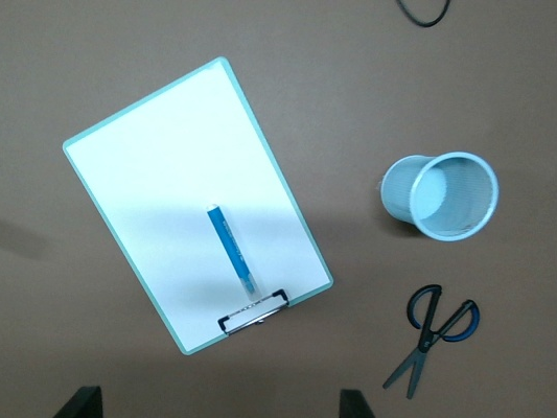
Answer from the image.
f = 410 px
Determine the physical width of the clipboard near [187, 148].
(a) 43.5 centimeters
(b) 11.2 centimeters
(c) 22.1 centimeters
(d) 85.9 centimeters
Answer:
(c) 22.1 centimeters
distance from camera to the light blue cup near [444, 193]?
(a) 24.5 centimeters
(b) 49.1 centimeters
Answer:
(b) 49.1 centimeters
